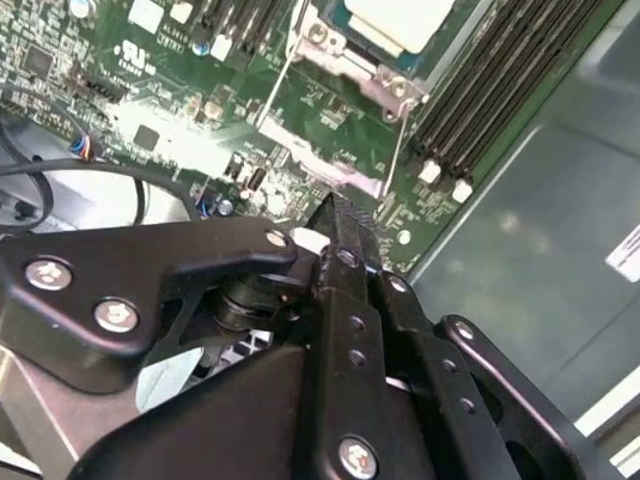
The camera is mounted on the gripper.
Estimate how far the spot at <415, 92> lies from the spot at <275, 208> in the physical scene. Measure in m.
0.094

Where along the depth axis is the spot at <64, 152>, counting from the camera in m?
0.254

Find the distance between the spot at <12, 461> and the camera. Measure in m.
0.222

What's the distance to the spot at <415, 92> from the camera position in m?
0.236

